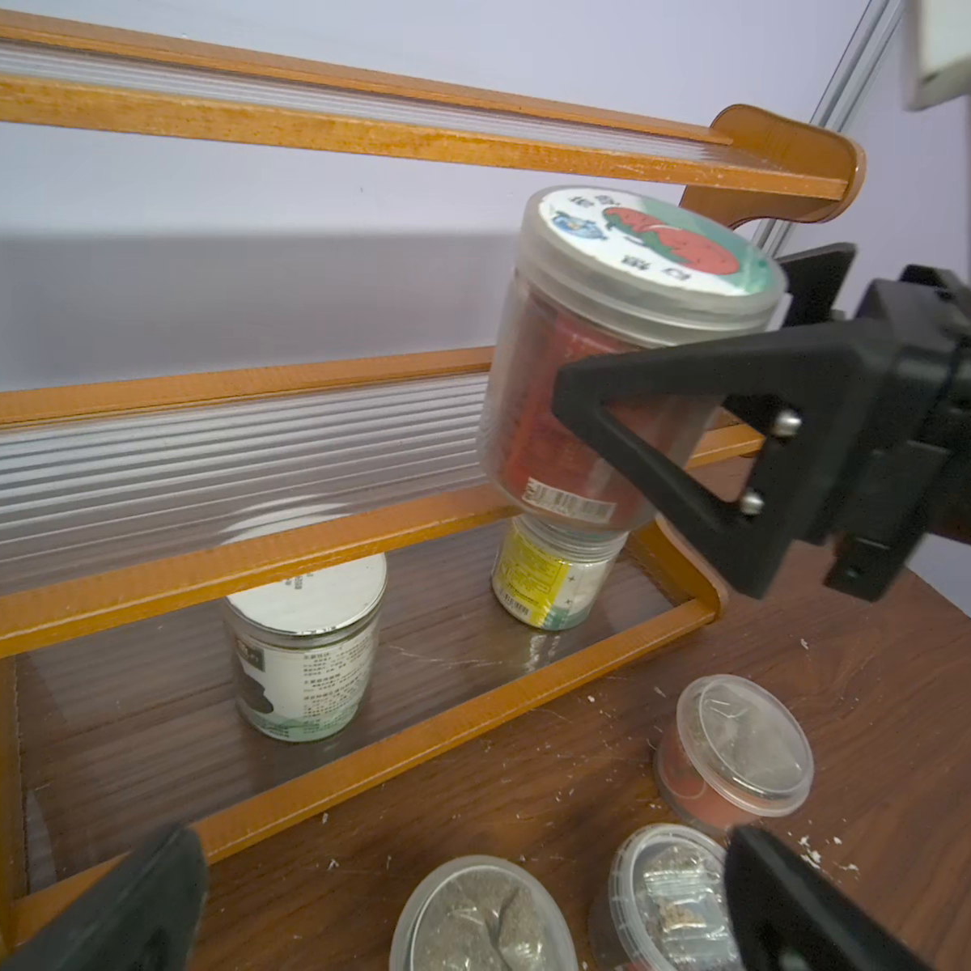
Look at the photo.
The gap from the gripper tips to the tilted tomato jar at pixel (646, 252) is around 16.4 centimetres.
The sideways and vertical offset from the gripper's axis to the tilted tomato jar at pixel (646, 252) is 6.1 centimetres right and 8.1 centimetres up.
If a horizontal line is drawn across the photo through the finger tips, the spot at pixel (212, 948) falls below it.
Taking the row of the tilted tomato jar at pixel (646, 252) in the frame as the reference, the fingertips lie below it.
